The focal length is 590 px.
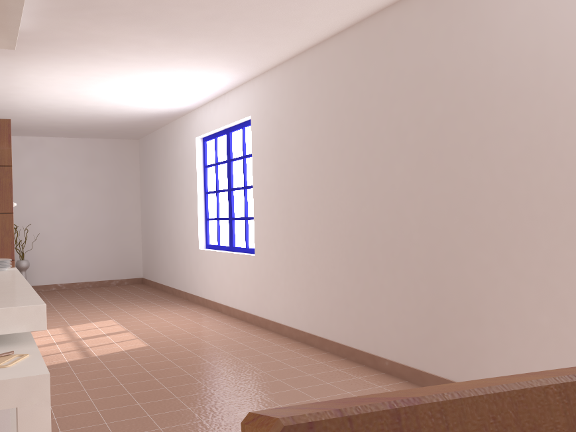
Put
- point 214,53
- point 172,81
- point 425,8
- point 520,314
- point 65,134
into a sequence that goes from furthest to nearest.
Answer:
point 65,134 → point 172,81 → point 214,53 → point 425,8 → point 520,314

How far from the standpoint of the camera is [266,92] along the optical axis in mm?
5661

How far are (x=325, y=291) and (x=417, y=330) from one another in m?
1.13

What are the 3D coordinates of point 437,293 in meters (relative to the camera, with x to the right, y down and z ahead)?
(0.92, 0.48, 3.63)

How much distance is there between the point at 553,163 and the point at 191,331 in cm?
388

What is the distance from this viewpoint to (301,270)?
513 cm

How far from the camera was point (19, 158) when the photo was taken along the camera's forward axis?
9.26 metres

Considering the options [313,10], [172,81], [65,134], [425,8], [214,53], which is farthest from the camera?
[65,134]

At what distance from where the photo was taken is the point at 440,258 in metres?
3.60

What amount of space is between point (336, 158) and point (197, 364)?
6.26 ft

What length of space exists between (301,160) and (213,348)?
5.84 feet

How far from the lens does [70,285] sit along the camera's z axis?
377 inches

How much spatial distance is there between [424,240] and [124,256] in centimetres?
730

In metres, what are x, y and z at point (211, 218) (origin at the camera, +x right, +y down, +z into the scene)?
(-0.96, 0.04, 7.34)

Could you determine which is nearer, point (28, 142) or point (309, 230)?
point (309, 230)

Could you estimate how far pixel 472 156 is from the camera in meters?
3.34

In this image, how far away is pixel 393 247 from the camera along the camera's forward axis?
4.00m

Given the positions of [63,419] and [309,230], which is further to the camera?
[309,230]

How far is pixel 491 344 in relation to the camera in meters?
3.26

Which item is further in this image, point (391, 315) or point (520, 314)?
point (391, 315)

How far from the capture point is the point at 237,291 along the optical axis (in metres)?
6.42

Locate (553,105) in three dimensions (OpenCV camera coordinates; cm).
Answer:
(128, -53, 288)

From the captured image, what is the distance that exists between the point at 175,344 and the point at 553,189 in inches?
137
